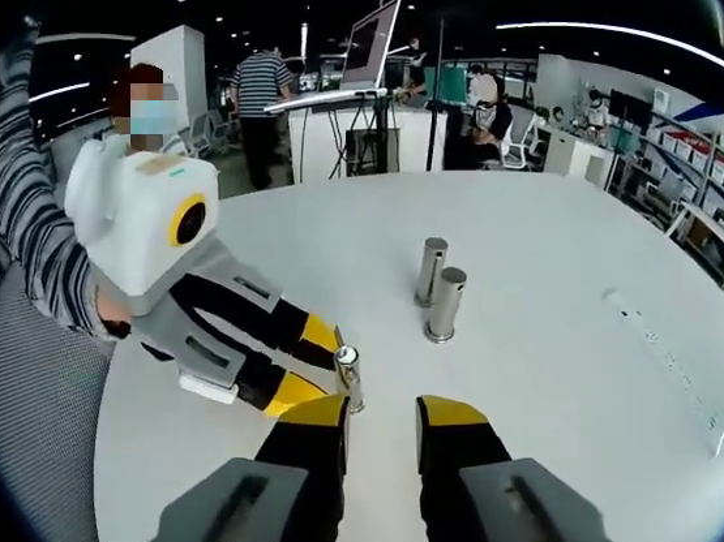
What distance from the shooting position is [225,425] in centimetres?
16.1

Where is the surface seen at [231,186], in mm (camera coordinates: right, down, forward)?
(-1430, -926, 2706)

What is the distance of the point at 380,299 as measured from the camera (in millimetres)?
266

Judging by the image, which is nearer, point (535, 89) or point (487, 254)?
point (487, 254)

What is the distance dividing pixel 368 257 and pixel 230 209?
0.294 m

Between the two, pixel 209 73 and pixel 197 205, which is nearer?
pixel 197 205

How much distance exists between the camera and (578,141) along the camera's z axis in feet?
7.071

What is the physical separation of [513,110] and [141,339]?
2786 millimetres

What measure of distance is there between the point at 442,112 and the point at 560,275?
78.28 inches

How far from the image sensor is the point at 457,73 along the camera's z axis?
133.3cm

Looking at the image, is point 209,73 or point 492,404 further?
point 209,73

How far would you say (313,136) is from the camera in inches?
71.83

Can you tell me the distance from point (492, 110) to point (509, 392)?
7.992ft

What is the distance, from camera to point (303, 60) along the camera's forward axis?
3432mm

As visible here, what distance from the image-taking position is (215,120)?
3.251 meters

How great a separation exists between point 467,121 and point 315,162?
1353 mm

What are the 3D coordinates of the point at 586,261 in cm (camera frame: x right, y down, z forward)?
(33.5, -1.7, 31.5)

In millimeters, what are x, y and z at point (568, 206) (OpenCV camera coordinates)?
(456, -147, 480)

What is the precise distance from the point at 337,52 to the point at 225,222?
4.618 meters

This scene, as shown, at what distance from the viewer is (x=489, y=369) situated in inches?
7.74

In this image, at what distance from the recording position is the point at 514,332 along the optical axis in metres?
0.224

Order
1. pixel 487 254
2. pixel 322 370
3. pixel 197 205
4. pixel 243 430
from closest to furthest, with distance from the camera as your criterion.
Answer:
pixel 197 205 < pixel 243 430 < pixel 322 370 < pixel 487 254

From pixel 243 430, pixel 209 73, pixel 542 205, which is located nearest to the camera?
pixel 243 430
